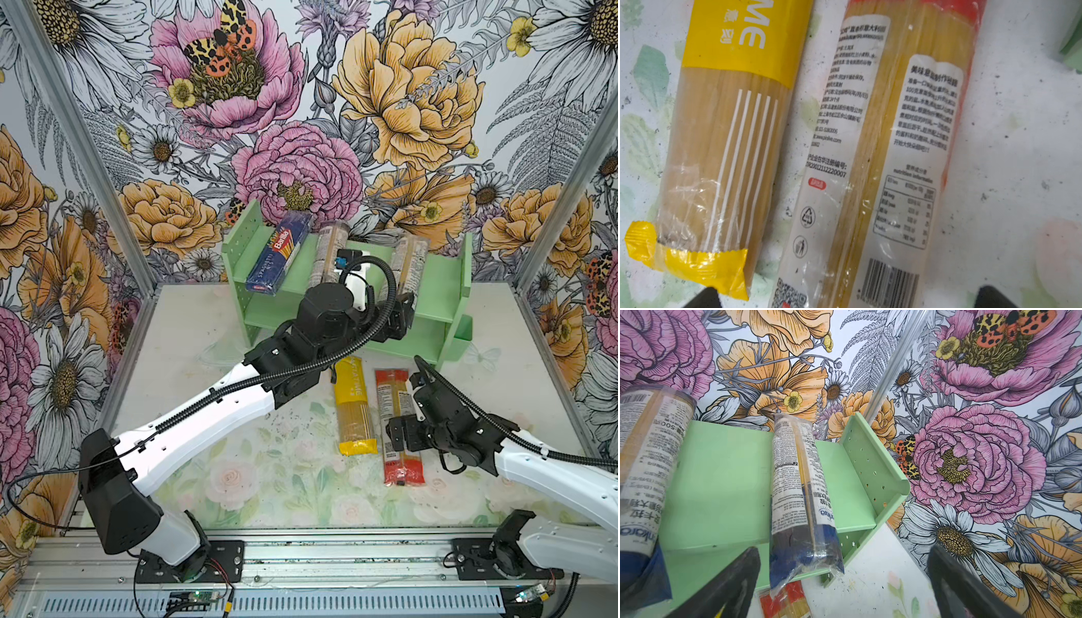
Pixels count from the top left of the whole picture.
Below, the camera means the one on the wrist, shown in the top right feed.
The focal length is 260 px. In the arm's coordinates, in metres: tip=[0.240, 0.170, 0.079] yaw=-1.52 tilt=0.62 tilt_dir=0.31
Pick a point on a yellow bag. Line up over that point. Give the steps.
Yellow bag: pixel (741, 87)
Going straight down, the gripper lands at: (860, 267)
Error right in the image ≈ -0.071 m
Error up in the image ≈ 0.095 m
Image right, in the arm's axes = (cos(yaw), sin(yaw)) = (cos(-1.52), sin(-1.52)) = (0.051, -0.999)
Image up, in the arm's axes = (-sin(yaw), cos(yaw)) = (0.999, 0.051)
Move = error right × image right + error up × image up = -0.071 × (0.051, -0.999) + 0.095 × (0.999, 0.051) = (0.091, 0.076) m
Goal = tip + move = (0.240, 0.170) + (0.091, 0.076) = (0.331, 0.246) m
Distance to move = √(0.091² + 0.076²) = 0.119 m
Lined up before the move (within 0.02 m)? 0.119 ≥ 0.02, so no
